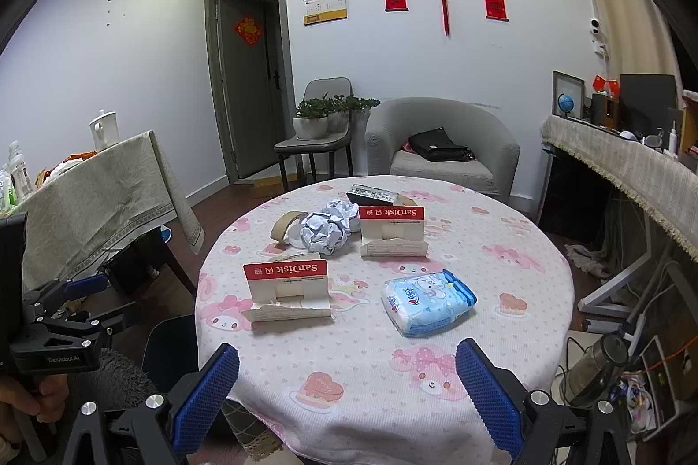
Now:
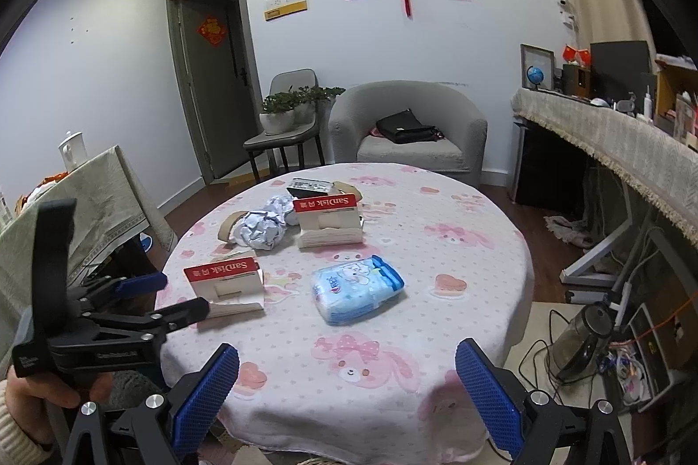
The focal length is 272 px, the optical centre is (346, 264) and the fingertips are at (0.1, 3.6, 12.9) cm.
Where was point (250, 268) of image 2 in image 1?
[320, 272]
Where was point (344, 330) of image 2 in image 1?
[421, 342]
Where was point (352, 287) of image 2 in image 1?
[430, 300]
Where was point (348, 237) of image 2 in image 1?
[414, 249]
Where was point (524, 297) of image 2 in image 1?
[571, 320]
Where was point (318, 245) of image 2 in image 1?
[382, 255]
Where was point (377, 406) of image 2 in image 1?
[459, 418]
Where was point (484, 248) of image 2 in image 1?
[537, 271]
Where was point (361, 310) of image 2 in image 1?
[439, 323]
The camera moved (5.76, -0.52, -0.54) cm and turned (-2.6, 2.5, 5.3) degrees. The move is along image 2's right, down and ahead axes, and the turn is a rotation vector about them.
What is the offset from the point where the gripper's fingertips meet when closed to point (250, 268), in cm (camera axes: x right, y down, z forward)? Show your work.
In image 1: (320, 272)
Lens distortion: too large to triangulate
Depth by eye ≈ 24.7 cm
Right of the camera ≈ -9.1 cm
Down from the camera ≈ 0.4 cm
From the fingertips = (right, down, depth) - fingertips = (-9.1, 0.4, 24.7) - (0.1, 3.6, 12.9) = (-9.2, -3.2, 11.8) cm
Between the fingers? no
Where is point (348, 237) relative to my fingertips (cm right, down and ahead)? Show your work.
In image 1: (414, 249)
Lens distortion: small
Corrected for the turn = (414, 249) rotated by (2.6, -2.5, -5.3) degrees = (400, 231)
Parallax in x = 400 - 348 = 52 px
Pixels from centre = 400 - 346 = 54 px
Depth = (focal length · move right - pixels from centre · move ahead) / parallax = (272 · 5.76 - 54 · (-0.54)) / 52 = (1566.72 - (-29.16)) / 52 = 1595.88 / 52 = 30.7 cm
Right of the camera ≈ 0.3 cm
Down from the camera ≈ -3.2 cm
From the fingertips = (right, down, depth) - fingertips = (0.3, -3.2, 30.7) - (0.1, 3.6, 12.9) = (0.2, -6.8, 17.8) cm
Between the fingers? no
